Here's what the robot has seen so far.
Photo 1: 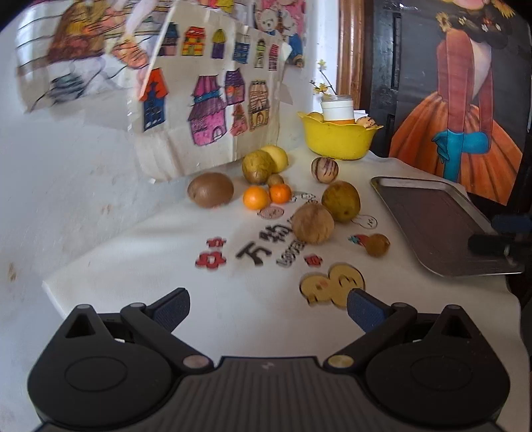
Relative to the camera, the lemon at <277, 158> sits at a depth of 446 millimetres.
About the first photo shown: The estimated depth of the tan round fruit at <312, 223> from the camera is 258 millimetres.
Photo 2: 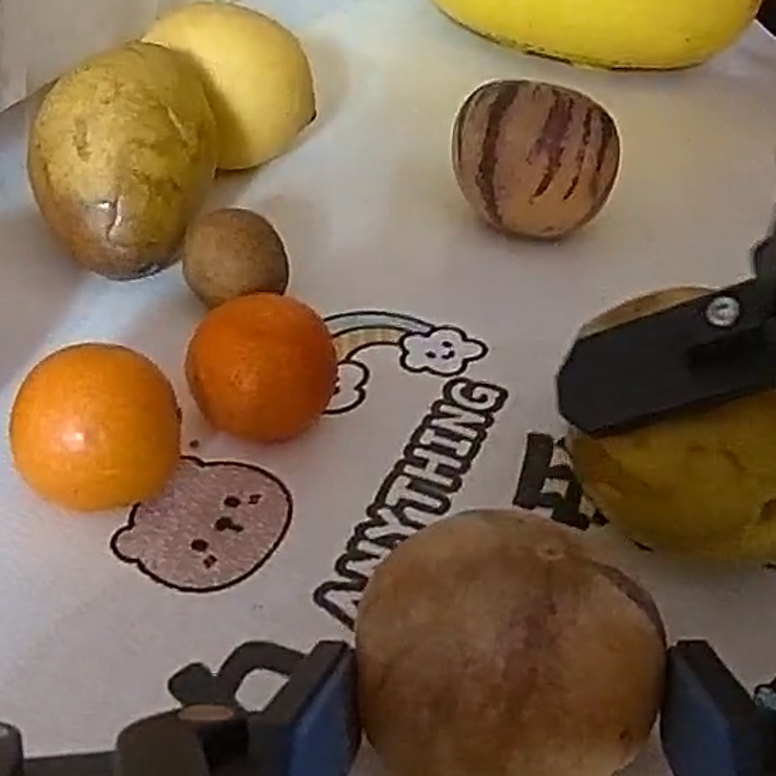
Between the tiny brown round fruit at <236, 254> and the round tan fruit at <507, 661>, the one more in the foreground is the round tan fruit.
